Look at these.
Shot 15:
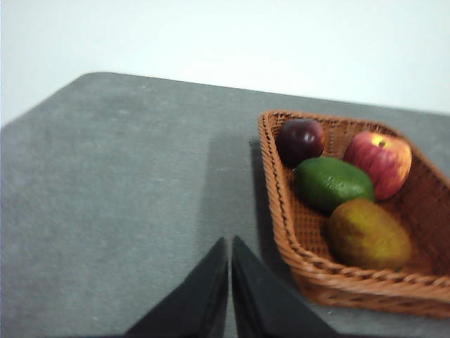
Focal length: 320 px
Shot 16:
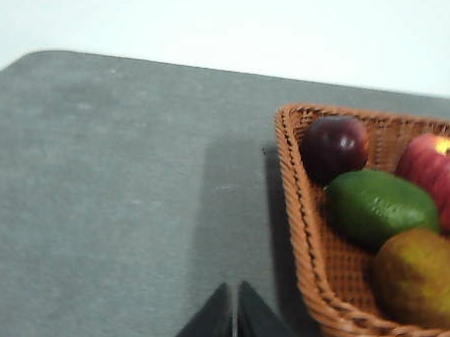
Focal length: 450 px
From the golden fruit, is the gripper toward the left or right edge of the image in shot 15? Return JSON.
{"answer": "left"}
